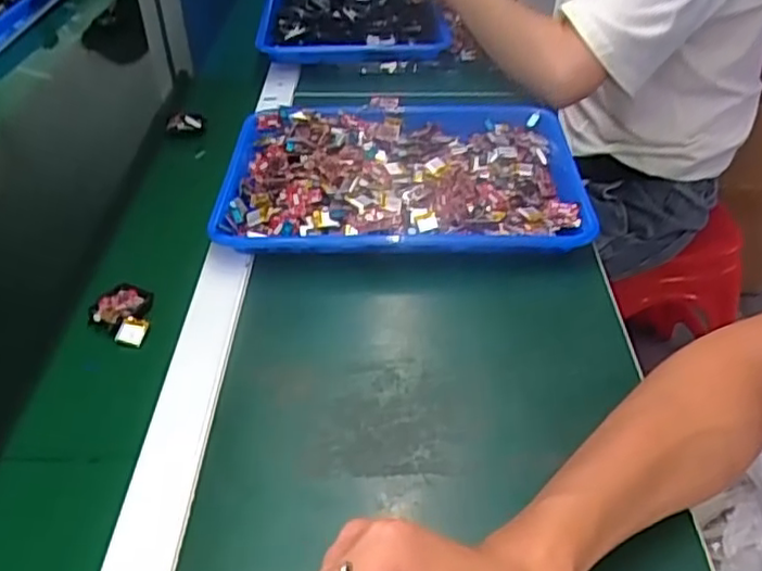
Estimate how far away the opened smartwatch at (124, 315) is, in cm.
55.8
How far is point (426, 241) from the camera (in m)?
0.667
